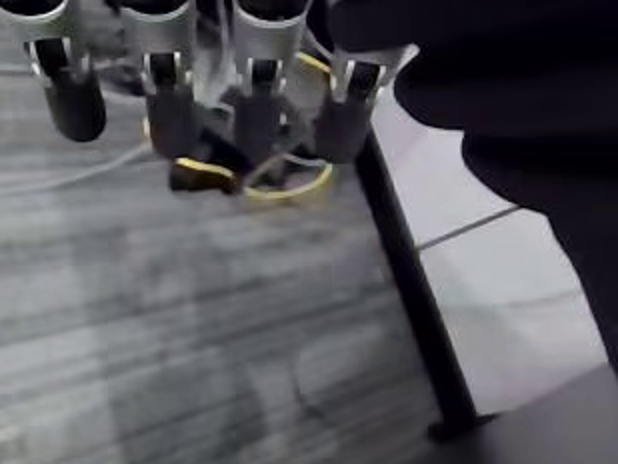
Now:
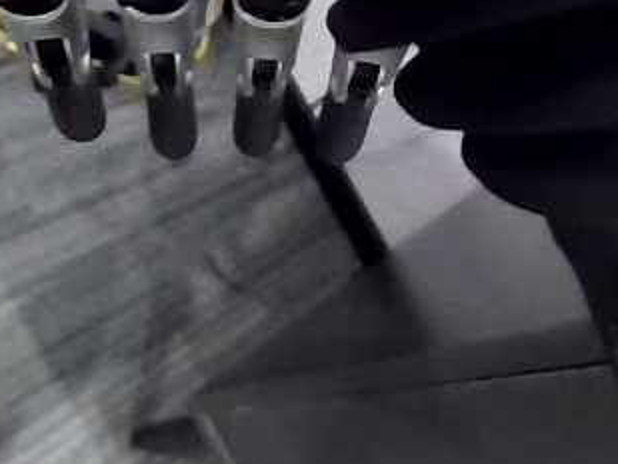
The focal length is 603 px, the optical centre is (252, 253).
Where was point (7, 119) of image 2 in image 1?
[139, 209]
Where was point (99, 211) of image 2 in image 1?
[199, 309]
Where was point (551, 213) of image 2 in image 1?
on the gripper
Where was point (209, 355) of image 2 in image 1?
out of view
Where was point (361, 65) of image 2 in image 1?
on the gripper
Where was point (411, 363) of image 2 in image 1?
out of view
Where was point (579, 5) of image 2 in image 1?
on the gripper
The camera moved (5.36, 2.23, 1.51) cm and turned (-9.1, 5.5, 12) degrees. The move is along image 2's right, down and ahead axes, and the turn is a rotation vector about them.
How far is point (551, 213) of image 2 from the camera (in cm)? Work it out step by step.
In image 1: it moves with the camera, so can't triangulate
Depth by eye ≈ 7.0 cm
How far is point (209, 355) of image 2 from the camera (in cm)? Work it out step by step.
In image 1: out of view, so can't triangulate
Depth by eye ≈ 75.4 cm
